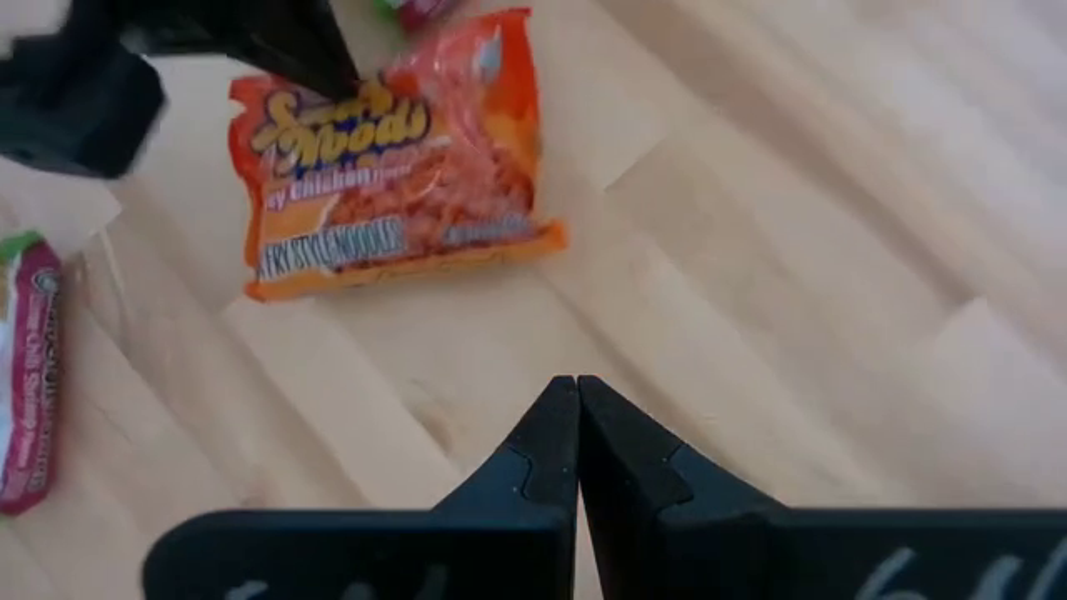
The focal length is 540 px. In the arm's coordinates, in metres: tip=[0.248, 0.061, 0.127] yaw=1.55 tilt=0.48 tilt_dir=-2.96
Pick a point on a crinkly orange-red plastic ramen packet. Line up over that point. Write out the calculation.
Crinkly orange-red plastic ramen packet: pixel (390, 174)
Spot straight below the gripper: (585, 376)
Gap right in the picture ≈ -0.080 m
Gap up in the picture ≈ 0.086 m
Picture right, in the arm's axes = (cos(yaw), sin(yaw)) = (cos(1.55), sin(1.55)) = (0.021, 1.000)
Picture up, in the arm's axes = (-sin(yaw), cos(yaw)) = (-1.000, 0.021)
Move = gap right * picture right + gap up * picture up = -0.080 * (0.021, 1.000) + 0.086 * (-1.000, 0.021) = (-0.088, -0.078) m
Target = tip + move = (0.248, 0.061) + (-0.088, -0.078) = (0.160, -0.017) m
Length of the move = sqrt((-0.088)^2 + (-0.078)^2) = 0.118 m
Lined up to begin with (within 0.02 m)? 0.118 >= 0.02, so no
